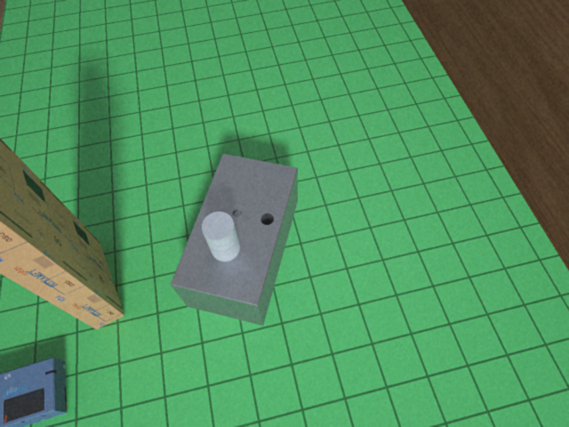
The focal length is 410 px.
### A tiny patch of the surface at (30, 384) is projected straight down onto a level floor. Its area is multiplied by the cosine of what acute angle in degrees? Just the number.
0

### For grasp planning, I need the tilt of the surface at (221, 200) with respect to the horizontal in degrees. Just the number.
0

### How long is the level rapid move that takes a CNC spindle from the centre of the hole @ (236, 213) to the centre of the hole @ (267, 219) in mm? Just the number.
24

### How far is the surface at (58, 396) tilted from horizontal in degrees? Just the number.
88

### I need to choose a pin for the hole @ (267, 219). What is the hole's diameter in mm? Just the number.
10

